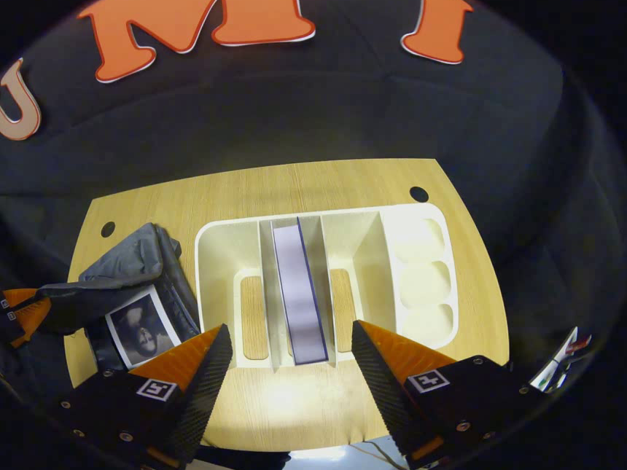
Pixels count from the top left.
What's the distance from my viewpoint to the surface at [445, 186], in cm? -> ~60.3 cm
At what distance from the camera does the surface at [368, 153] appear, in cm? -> ~60.3 cm
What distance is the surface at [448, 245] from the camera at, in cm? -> ~29.7 cm
